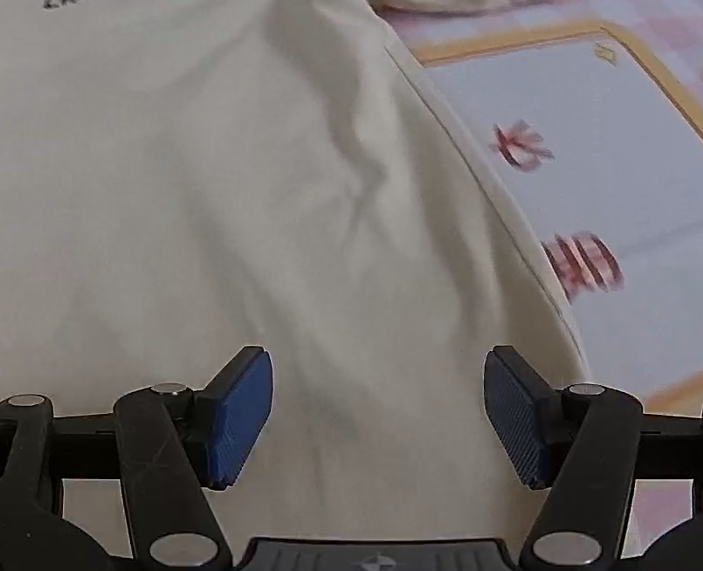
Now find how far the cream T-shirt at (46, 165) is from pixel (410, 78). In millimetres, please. 170 mm
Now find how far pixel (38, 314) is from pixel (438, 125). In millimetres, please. 180 mm
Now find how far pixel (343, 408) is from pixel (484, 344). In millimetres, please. 53 mm
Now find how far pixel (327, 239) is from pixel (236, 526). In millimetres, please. 109 mm
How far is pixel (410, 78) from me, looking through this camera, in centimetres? 28.4 cm
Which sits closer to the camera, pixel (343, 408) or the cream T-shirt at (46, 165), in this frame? pixel (343, 408)
